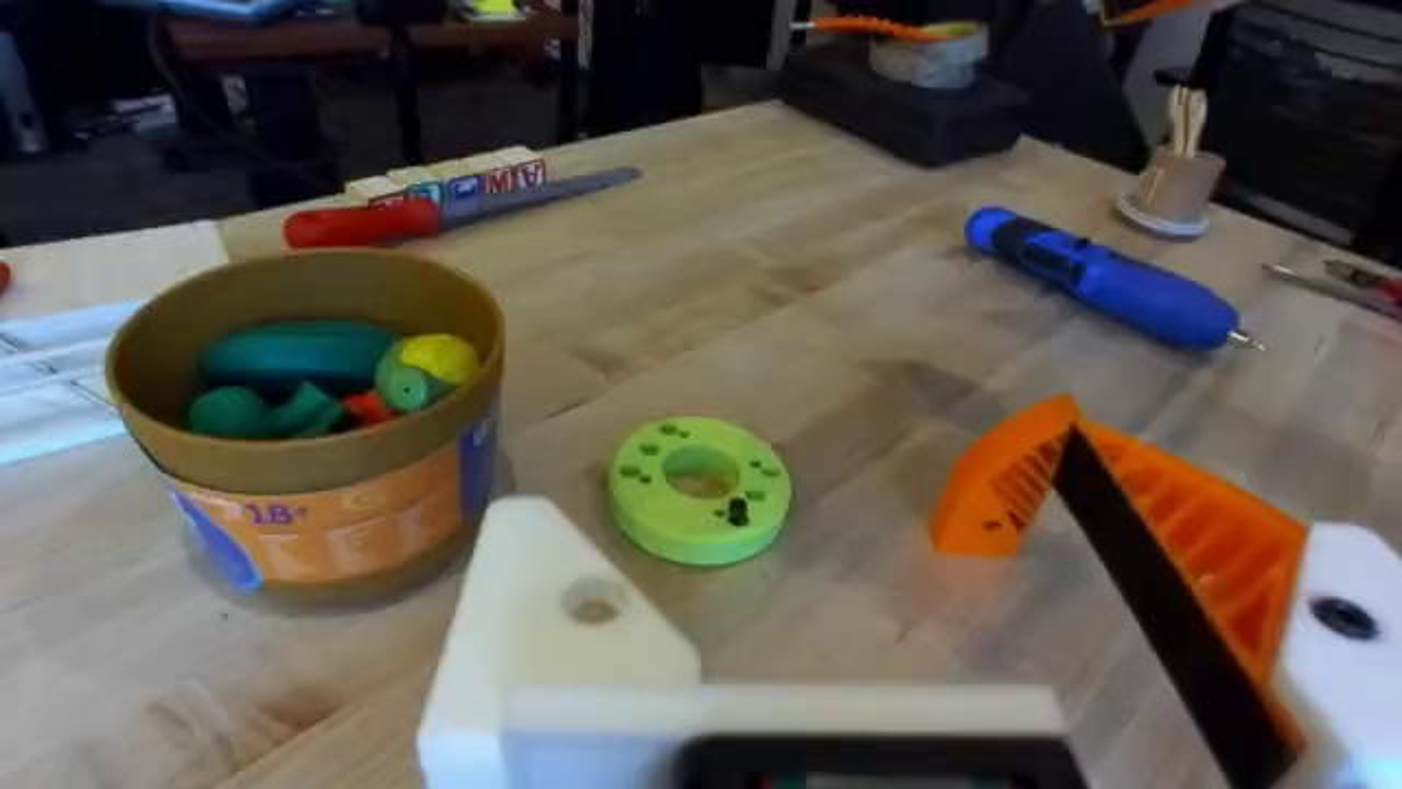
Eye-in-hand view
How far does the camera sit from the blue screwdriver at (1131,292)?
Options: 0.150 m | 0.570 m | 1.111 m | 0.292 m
0.570 m
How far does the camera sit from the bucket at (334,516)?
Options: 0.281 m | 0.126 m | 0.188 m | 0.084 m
0.281 m
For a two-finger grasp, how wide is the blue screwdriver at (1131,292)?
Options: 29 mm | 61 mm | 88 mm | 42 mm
42 mm
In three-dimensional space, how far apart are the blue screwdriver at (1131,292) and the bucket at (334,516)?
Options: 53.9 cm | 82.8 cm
53.9 cm
